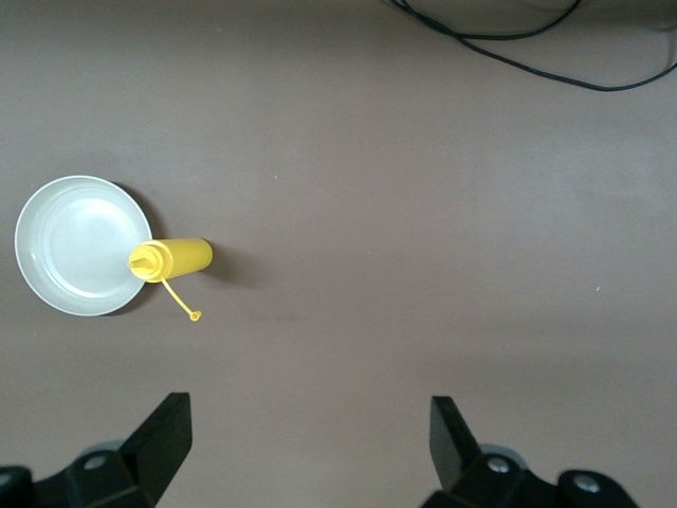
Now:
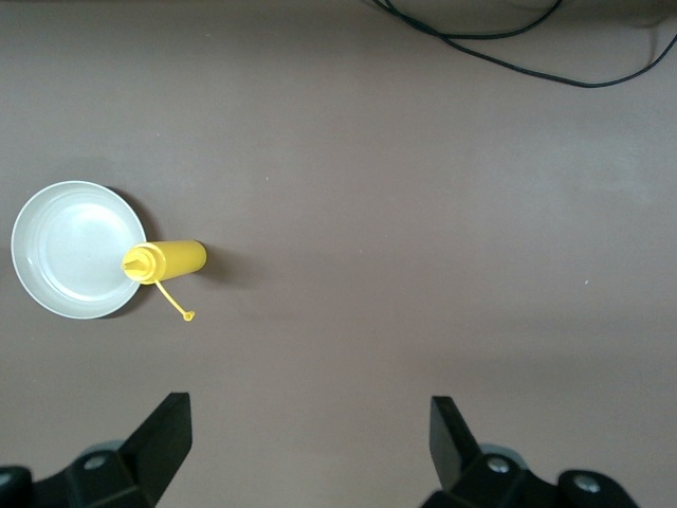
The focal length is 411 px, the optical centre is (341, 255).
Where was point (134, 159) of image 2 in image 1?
[141, 154]
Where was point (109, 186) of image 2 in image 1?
[115, 182]
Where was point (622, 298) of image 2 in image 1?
[634, 306]
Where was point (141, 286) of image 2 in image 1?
[146, 284]
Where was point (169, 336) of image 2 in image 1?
[173, 335]
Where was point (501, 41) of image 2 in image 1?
[517, 42]
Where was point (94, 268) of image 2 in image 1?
[98, 264]
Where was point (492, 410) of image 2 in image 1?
[499, 416]
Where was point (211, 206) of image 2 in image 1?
[218, 204]
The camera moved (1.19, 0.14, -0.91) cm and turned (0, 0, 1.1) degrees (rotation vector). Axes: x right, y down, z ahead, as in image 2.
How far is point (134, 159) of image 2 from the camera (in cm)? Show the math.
In image 1: (141, 154)
Lens distortion: small
Corrected for the turn = (141, 154) rotated by (0, 0, -1.1) degrees = (139, 158)
Shift in x = 139 - 134 = 5 px, too small to triangulate
Depth ~ 59.3 cm
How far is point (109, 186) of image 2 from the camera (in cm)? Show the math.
In image 1: (115, 182)
Lens distortion: small
Corrected for the turn = (115, 182) rotated by (0, 0, -1.1) degrees = (114, 186)
Shift in x = 114 - 109 = 5 px, too small to triangulate
Depth ~ 59.7 cm
